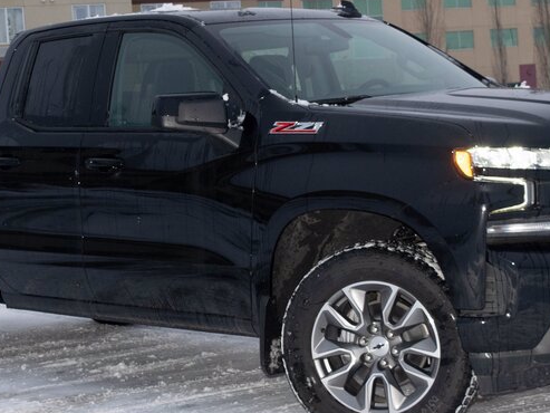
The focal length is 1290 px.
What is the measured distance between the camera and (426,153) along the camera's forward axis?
5.35m

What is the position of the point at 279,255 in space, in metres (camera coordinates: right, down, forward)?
(0.02, 0.22, 5.93)

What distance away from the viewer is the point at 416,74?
6.64 metres

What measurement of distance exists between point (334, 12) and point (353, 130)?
5.83ft

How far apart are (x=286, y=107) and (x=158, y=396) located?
5.93 feet

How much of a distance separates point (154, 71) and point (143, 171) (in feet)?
1.83

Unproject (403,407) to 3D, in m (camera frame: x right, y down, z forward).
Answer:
(0.53, 0.84, 5.43)

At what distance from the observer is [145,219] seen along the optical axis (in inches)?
250

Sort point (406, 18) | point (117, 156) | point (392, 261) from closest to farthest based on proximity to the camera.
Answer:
1. point (392, 261)
2. point (117, 156)
3. point (406, 18)

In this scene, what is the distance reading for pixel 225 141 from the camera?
19.6ft

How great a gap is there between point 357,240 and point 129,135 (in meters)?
1.35

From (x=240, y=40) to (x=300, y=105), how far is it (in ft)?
2.19

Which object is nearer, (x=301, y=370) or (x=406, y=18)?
(x=301, y=370)

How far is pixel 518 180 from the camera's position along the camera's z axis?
519 cm

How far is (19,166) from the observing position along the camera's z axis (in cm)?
695

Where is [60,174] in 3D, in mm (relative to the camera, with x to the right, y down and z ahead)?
(-1125, -167, 6728)

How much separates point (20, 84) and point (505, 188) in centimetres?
314

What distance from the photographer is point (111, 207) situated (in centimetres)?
650

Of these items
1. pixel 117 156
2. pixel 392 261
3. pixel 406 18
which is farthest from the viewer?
pixel 406 18

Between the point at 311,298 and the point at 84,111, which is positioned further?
the point at 84,111

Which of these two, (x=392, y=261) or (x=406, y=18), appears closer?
(x=392, y=261)

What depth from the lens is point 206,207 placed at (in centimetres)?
609

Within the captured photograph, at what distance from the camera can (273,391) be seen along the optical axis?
6.80 m
